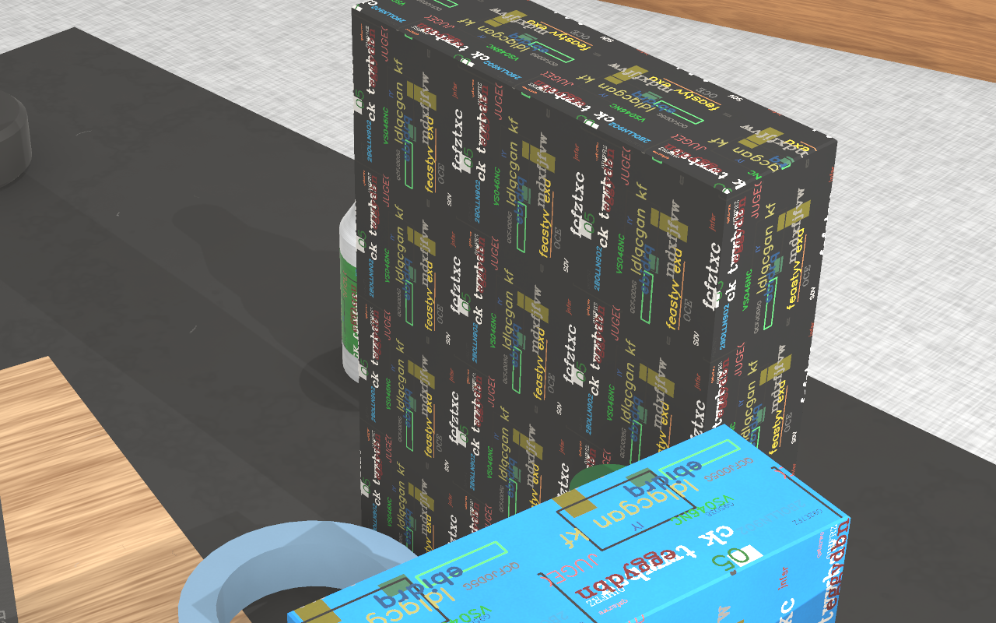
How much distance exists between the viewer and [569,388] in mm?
729

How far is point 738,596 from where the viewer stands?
58.2cm

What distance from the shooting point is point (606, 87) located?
0.69 meters

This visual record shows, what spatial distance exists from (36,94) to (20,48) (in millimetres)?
71

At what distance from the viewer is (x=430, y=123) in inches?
28.90

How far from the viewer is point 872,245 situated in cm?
248.4

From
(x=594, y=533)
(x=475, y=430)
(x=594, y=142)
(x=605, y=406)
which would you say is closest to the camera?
(x=594, y=533)

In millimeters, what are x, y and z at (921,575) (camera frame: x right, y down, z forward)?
(188, 117, 873)

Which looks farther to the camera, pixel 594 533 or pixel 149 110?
pixel 149 110

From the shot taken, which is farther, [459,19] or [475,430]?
[475,430]

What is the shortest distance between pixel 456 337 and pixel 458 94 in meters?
0.11

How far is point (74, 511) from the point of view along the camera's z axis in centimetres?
89.7

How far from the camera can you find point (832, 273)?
2424mm

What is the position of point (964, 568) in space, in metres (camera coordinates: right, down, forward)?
(0.209, 0.115, 0.878)

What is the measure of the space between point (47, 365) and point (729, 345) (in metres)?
0.45

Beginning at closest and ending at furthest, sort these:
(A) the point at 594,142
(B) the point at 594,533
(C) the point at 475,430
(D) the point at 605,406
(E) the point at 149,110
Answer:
1. (B) the point at 594,533
2. (A) the point at 594,142
3. (D) the point at 605,406
4. (C) the point at 475,430
5. (E) the point at 149,110

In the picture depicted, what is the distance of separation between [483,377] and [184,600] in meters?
0.16

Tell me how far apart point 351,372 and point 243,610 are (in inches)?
7.07

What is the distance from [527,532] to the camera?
0.59 m

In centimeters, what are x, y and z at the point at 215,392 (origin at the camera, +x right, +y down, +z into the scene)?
(-14.1, 4.1, 97.9)

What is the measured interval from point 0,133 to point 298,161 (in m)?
0.17

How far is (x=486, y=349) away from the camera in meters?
0.76

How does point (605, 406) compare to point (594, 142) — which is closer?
point (594, 142)
